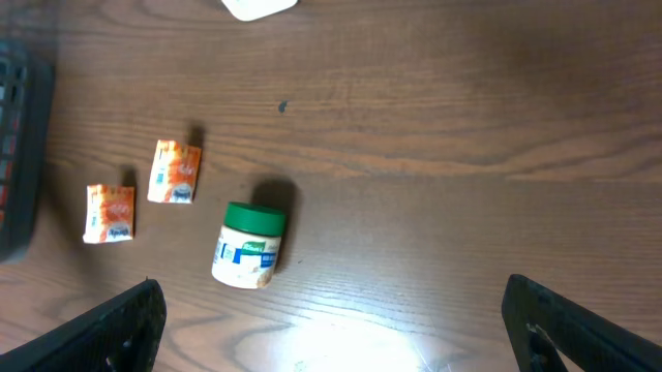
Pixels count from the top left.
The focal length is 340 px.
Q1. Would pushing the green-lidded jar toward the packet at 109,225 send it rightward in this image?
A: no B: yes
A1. A

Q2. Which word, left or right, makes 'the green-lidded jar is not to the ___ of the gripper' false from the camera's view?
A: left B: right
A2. A

